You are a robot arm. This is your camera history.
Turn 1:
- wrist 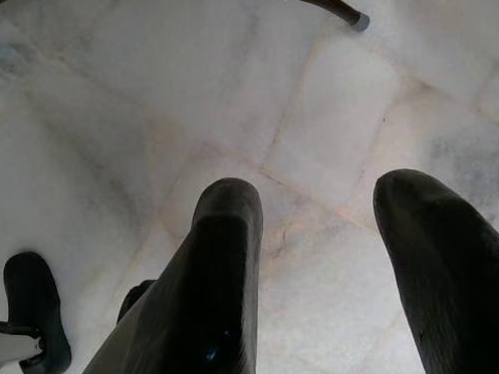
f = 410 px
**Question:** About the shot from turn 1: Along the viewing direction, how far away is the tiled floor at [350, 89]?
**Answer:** 64.2 cm

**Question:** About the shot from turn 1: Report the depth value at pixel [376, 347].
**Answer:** 64.0 cm

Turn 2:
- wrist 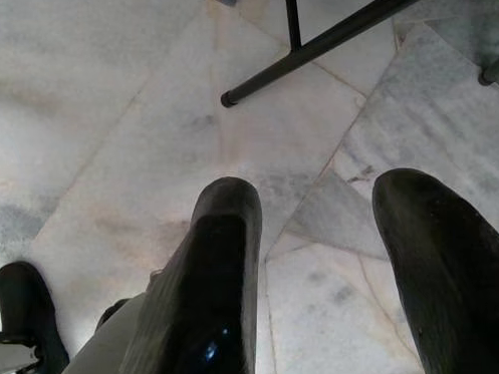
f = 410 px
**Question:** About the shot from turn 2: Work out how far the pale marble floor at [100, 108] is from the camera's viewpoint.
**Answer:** 66.1 cm

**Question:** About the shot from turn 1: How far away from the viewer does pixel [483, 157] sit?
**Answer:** 63.4 cm

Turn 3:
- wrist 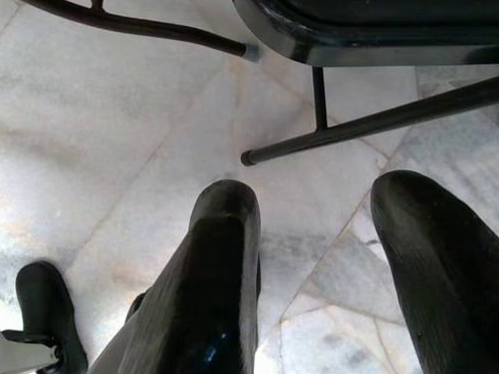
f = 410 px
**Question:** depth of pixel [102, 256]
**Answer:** 65.6 cm

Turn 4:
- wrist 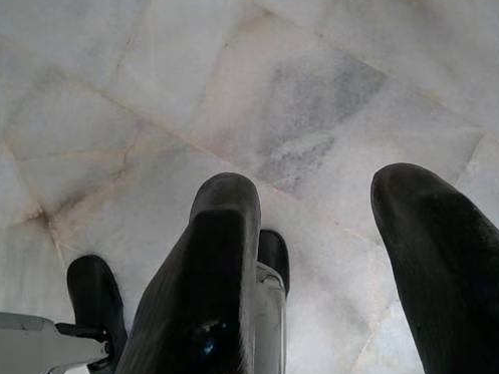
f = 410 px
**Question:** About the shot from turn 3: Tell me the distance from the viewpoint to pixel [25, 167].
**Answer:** 66.4 cm

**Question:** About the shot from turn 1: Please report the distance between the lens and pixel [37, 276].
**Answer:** 64.5 cm

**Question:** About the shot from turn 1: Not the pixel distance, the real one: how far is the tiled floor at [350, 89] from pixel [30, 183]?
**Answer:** 53.6 cm

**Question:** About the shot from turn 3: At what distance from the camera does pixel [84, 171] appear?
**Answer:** 66.1 cm

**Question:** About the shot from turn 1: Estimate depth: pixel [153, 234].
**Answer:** 65.3 cm

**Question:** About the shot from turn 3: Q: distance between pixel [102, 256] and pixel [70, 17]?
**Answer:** 35.6 cm

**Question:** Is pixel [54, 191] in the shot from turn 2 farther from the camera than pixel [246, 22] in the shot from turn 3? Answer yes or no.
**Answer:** yes

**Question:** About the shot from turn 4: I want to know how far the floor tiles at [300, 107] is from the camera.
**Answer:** 64.8 cm

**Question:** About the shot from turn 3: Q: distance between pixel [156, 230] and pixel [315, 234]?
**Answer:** 25.4 cm

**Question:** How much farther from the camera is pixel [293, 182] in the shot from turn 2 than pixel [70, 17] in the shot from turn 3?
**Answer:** 15.6 cm

